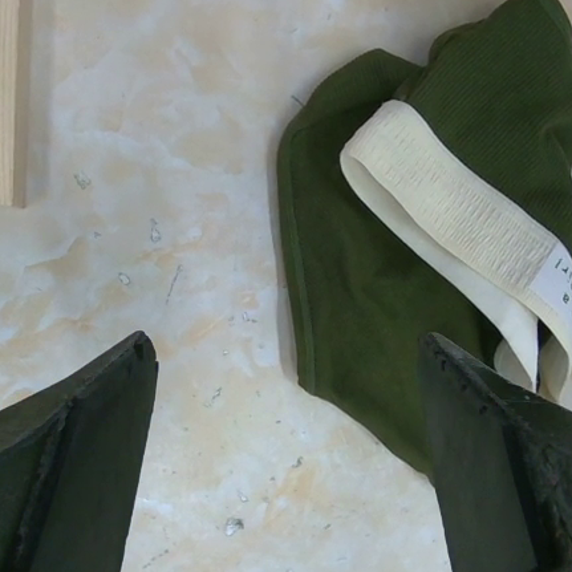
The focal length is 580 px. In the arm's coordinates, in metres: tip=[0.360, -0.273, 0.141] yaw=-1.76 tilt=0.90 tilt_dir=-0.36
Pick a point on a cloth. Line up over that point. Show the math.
Cloth: at (489, 114)
Where the gripper would land: (230, 318)
Offset right in the picture ≈ 0.108 m
Offset up in the picture ≈ 0.091 m
Picture right, in the arm's axes = (cos(yaw), sin(yaw)) = (cos(-1.76), sin(-1.76)) = (-0.188, -0.982)
Picture up, in the arm's axes = (-sin(yaw), cos(yaw)) = (0.982, -0.188)
Move = offset right × picture right + offset up × picture up = 0.108 × (-0.188, -0.982) + 0.091 × (0.982, -0.188) = (0.069, -0.123) m
Goal = tip + move = (0.360, -0.273) + (0.069, -0.123) = (0.429, -0.396) m
Distance to move = √(0.069² + (-0.123)²) = 0.141 m
Lined up to begin with (within 0.02 m)? 0.141 ≥ 0.02, so no
